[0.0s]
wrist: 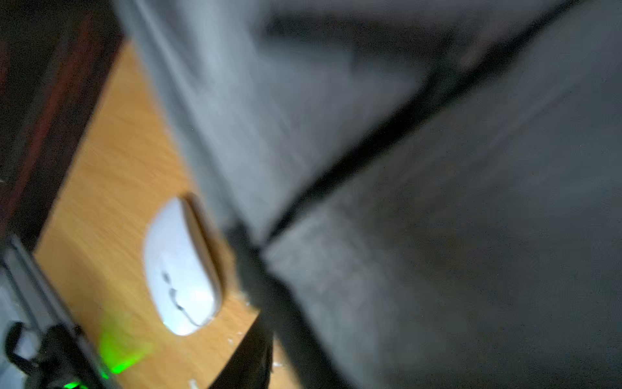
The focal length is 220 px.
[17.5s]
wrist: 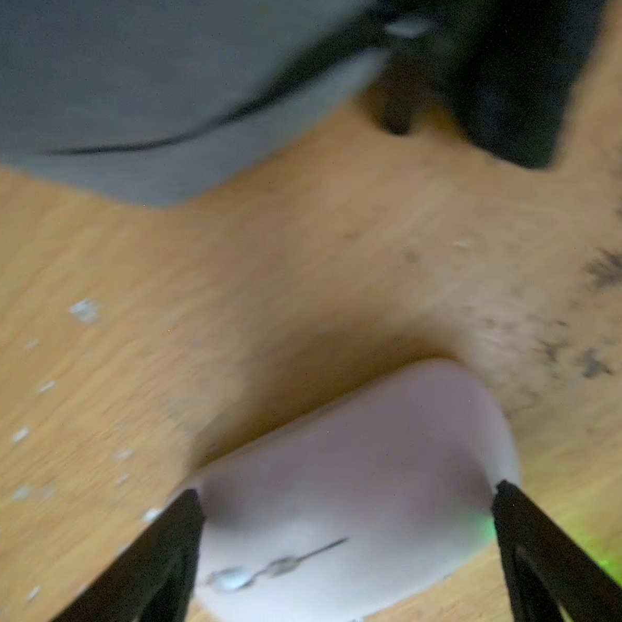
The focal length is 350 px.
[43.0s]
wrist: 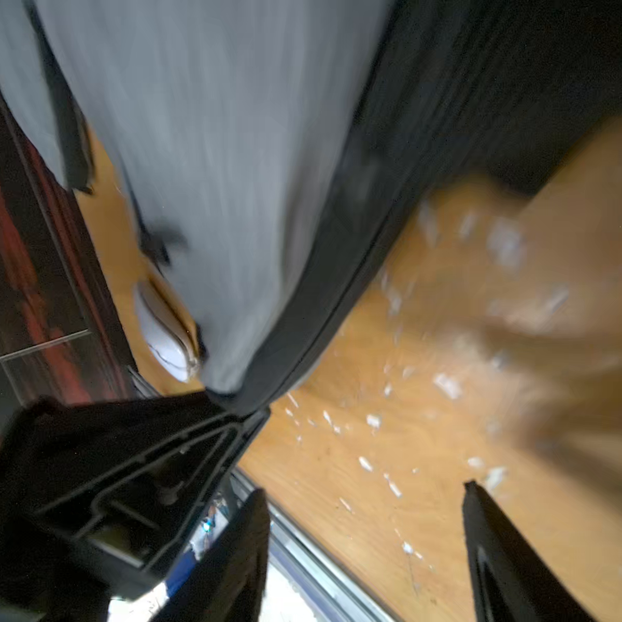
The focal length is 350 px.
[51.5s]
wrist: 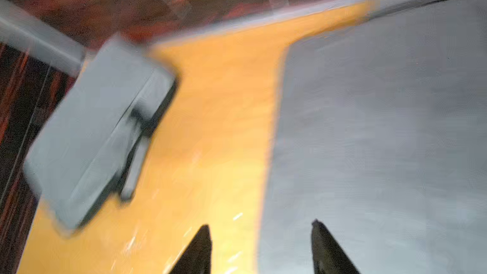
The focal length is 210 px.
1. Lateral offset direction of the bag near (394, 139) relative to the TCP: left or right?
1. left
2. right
2. right
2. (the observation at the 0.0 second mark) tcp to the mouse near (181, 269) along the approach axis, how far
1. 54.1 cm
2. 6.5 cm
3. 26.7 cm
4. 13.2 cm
2. 6.5 cm
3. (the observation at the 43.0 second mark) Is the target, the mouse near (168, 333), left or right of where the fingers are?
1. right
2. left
2. left
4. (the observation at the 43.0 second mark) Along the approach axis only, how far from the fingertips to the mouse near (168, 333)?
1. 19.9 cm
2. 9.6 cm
1. 19.9 cm
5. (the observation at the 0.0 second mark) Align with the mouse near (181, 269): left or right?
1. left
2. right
1. left
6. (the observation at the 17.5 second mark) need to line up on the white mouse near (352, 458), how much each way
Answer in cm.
0.5 cm to the right, then 1.1 cm up
